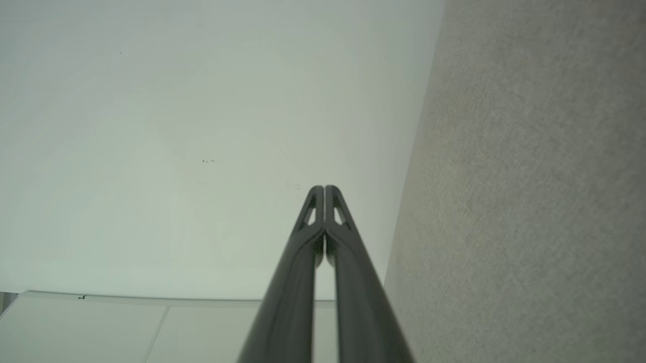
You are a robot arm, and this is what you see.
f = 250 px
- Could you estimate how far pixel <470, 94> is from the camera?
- ~22.2 cm.
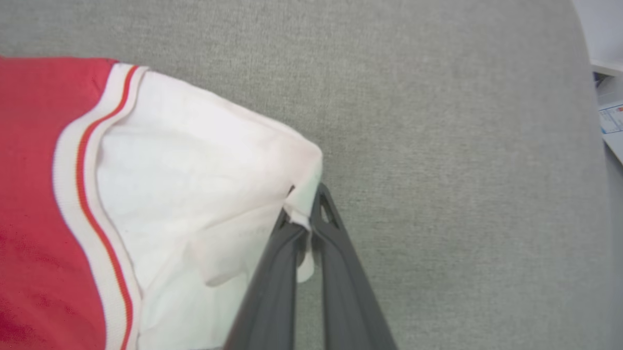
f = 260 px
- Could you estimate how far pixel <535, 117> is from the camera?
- ~19.0 cm.
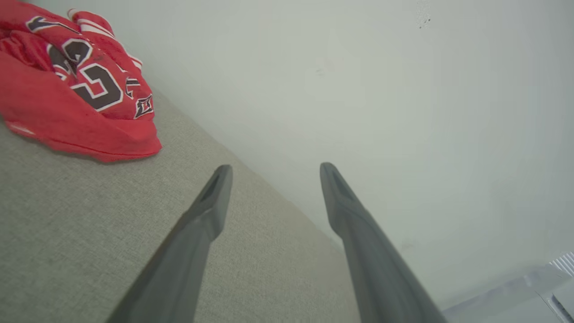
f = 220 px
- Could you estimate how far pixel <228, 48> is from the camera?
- ~54.0 cm.
